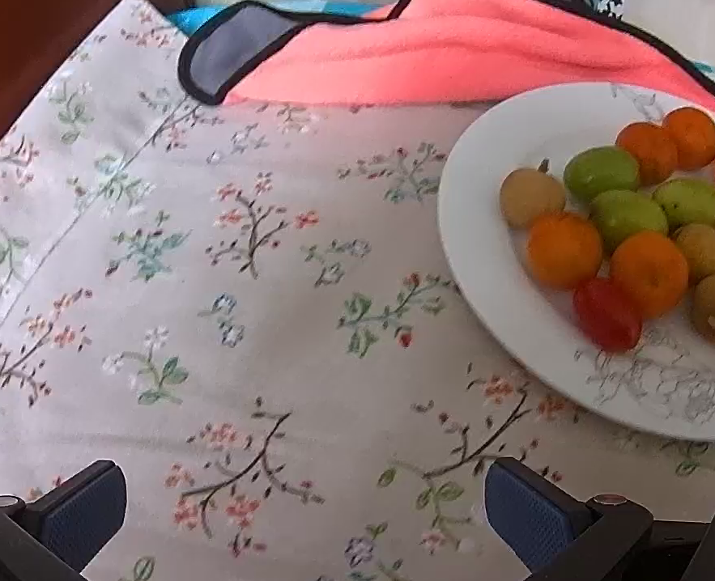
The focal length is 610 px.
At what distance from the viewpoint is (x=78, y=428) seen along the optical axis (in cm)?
21.9

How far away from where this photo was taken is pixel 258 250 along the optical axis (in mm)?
264

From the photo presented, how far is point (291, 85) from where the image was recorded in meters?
0.318

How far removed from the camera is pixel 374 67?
1.031 feet

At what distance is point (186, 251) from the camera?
268 mm

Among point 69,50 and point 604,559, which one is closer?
point 604,559

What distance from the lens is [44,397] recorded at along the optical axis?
228 millimetres

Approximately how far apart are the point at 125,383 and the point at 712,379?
9.16 inches

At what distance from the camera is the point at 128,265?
266 mm

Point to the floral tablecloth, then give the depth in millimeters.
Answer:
(161, 281), 258 millimeters

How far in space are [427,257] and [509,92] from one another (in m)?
0.124

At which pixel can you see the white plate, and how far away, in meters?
(477, 216), 0.255 meters

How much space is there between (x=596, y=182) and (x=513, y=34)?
11.6cm

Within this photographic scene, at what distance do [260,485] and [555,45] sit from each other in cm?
27.6

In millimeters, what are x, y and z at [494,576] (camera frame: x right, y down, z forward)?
(47, 93, 180)

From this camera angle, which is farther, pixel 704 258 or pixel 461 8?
pixel 461 8

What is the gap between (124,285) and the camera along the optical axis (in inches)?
10.23

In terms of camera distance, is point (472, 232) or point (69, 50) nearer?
point (472, 232)

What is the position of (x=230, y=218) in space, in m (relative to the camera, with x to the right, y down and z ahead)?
(-0.059, -0.034, 0.279)

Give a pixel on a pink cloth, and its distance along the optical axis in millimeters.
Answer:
(469, 58), 313 millimeters
